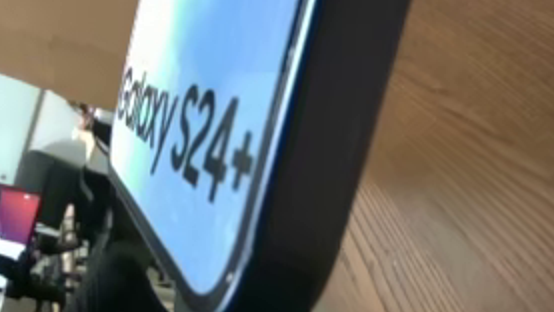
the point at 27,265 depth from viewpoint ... 2440 millimetres
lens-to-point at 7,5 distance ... 709 millimetres
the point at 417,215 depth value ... 625 millimetres
